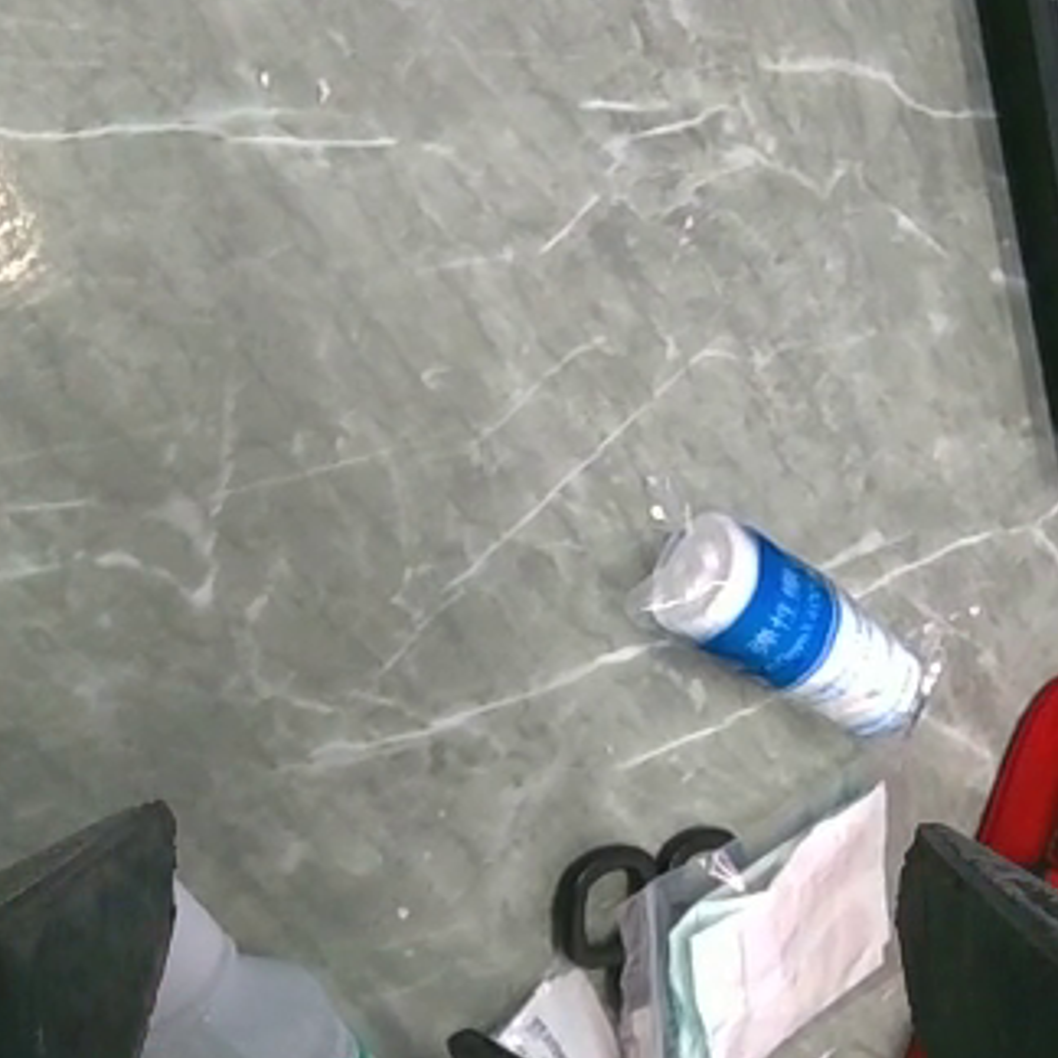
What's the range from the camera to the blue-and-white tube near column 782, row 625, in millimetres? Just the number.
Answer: 316
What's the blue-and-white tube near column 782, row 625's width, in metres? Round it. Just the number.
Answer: 0.03
